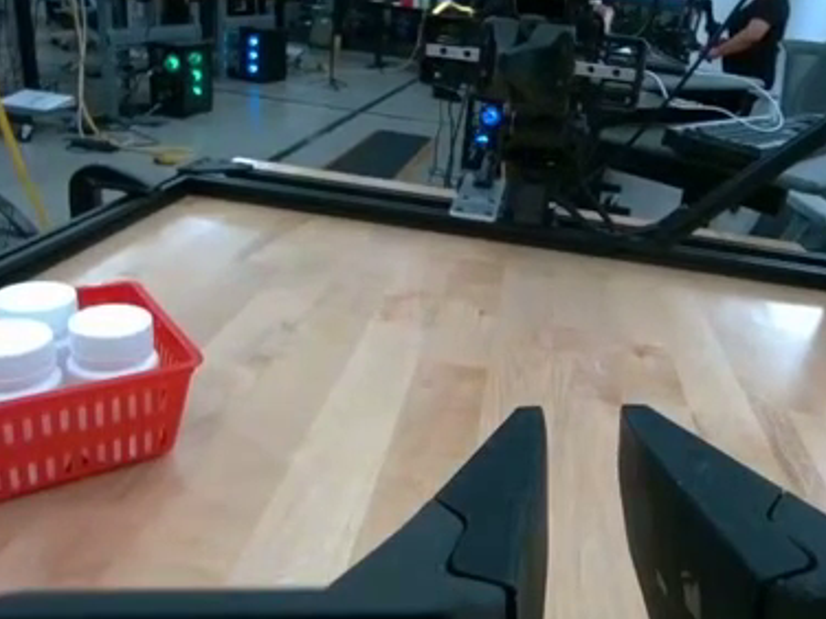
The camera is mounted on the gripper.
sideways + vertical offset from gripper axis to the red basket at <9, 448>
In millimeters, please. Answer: Move the gripper 234 millimeters left and 112 millimeters down.
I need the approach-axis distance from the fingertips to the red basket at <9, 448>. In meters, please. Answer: It's 0.175 meters.
